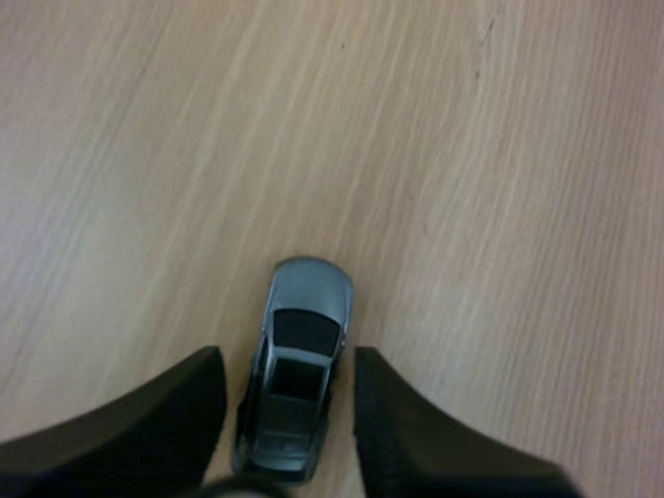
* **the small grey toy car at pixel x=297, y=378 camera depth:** 11 cm
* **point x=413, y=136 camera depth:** 15 cm
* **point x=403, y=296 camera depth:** 14 cm
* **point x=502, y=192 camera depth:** 15 cm
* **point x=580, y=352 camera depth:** 14 cm
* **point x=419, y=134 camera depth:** 15 cm
